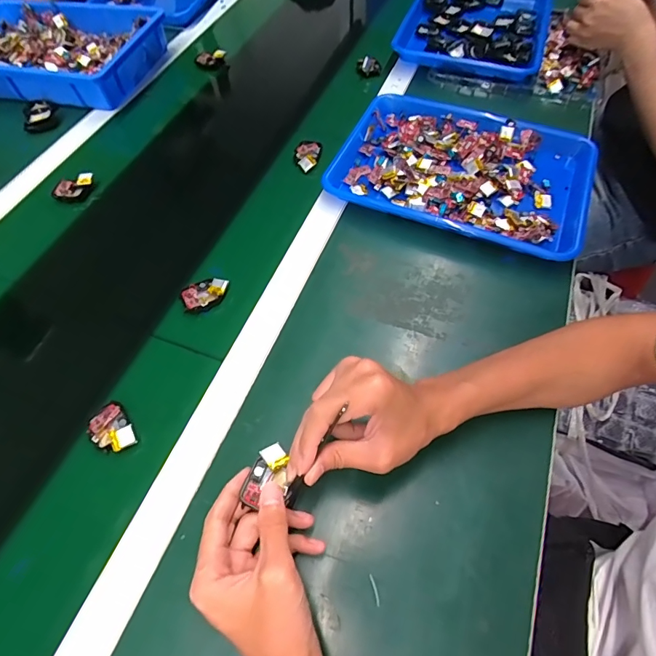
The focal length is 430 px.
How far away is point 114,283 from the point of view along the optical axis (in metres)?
1.237

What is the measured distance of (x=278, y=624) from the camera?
10.94 inches

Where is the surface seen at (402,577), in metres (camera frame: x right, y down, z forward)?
(0.062, 0.206, 0.355)

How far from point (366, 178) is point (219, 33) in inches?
87.43

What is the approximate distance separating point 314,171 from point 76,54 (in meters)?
0.543

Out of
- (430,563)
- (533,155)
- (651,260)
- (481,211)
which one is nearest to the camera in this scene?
(430,563)

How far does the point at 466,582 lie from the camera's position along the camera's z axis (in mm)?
351

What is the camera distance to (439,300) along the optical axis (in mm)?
501

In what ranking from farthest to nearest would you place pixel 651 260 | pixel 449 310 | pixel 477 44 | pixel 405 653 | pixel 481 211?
1. pixel 651 260
2. pixel 477 44
3. pixel 481 211
4. pixel 449 310
5. pixel 405 653

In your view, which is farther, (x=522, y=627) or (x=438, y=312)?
(x=438, y=312)

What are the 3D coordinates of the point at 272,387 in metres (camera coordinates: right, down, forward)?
(-0.058, 0.062, 0.448)

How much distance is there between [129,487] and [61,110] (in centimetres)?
62.6

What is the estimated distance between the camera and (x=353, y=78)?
0.766m

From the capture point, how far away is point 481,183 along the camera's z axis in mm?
579

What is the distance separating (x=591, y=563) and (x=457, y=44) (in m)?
0.783

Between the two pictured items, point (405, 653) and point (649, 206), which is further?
point (649, 206)

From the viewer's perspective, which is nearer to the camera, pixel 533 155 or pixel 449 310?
pixel 449 310

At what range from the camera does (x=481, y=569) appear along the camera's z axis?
357 mm

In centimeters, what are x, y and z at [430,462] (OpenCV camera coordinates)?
(9.6, 12.6, 40.2)

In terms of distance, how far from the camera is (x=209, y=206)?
1549 millimetres

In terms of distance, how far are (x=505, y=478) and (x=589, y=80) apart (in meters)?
0.697

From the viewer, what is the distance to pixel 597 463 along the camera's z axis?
2.340 feet

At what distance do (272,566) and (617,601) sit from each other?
1.115ft
